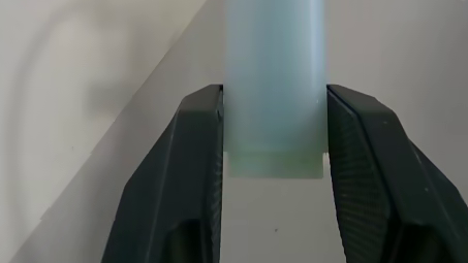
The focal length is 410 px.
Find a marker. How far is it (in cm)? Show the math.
Position in the image: (273, 20)
Edge pixels: (226, 1), (323, 1)
Span in pixels = 323 - 226 = 97 px
Real span ≈ 2.3 cm
Depth = focal length * real span / span in pixels = 410 * 2.3 / 97 = 9.7 cm
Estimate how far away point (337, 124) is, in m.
0.087
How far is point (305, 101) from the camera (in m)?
0.092
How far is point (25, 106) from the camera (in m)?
0.183
